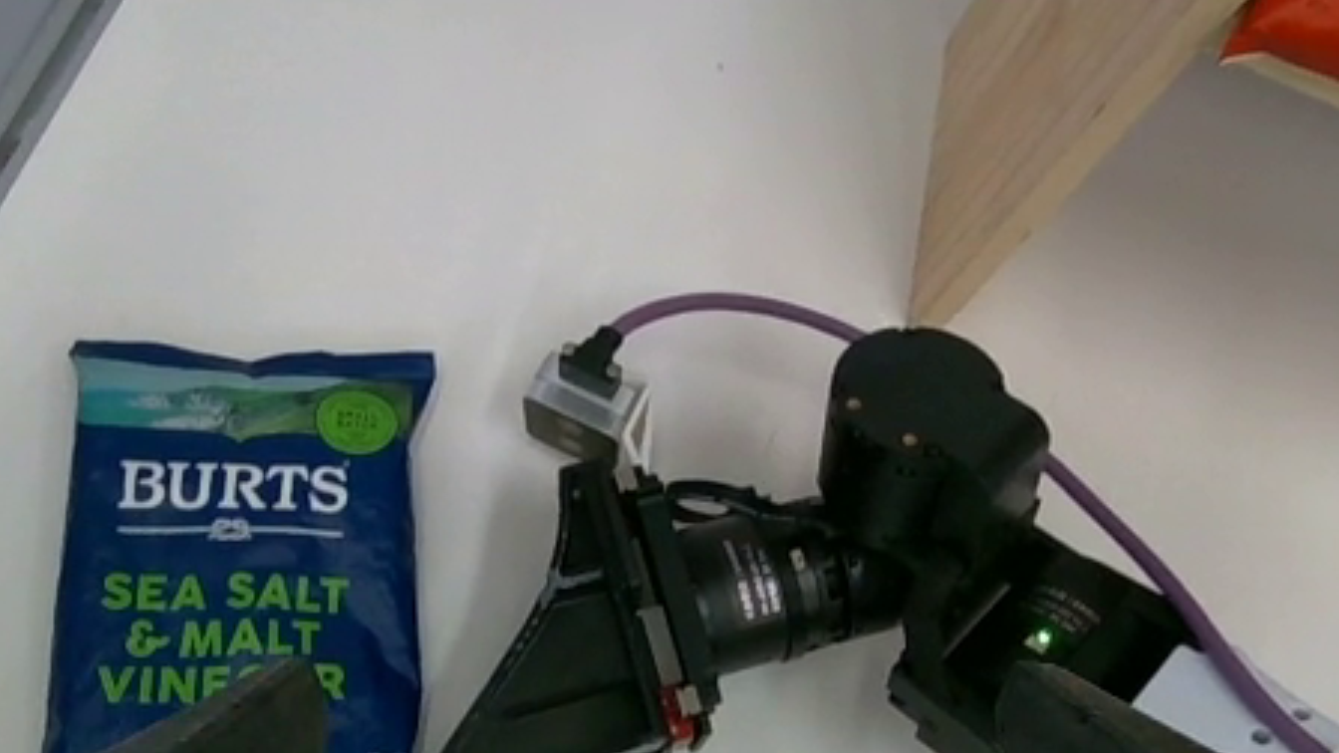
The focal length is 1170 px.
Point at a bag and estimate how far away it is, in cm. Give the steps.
Position in the image: (240, 527)
Opposite edges: (57, 591), (413, 603)
Size in the image = √((413 - 57)² + (603 - 591)²) = 356 px
Physical size ≈ 12.1 cm
Distance = focal length · physical size / size in the image = 1170 · 12.1 / 356 = 39.8 cm
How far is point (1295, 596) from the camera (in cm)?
57.1
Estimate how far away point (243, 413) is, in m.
0.434
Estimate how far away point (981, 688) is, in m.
0.382
